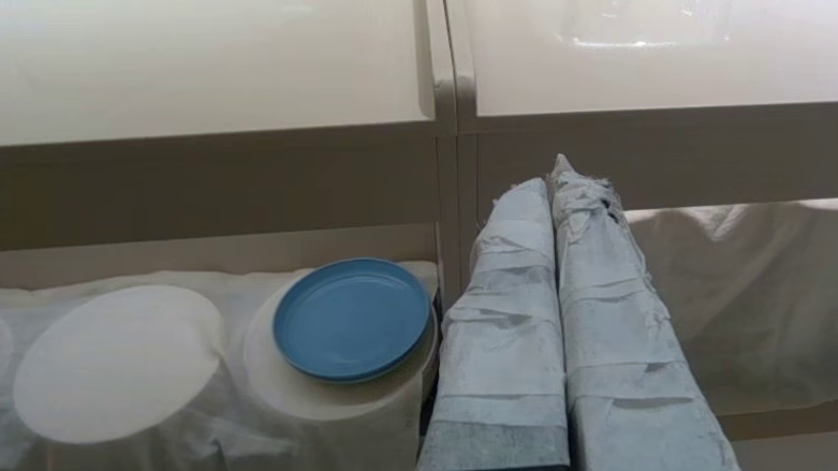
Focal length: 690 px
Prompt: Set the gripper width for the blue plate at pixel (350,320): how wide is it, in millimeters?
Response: Maybe 188 millimeters.

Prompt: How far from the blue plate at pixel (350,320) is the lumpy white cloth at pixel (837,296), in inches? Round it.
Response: My estimate is 23 inches.

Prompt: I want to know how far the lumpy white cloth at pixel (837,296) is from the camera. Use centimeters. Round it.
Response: Depth: 83 centimeters.

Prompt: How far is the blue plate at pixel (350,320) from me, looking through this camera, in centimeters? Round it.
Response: Around 87 centimeters.

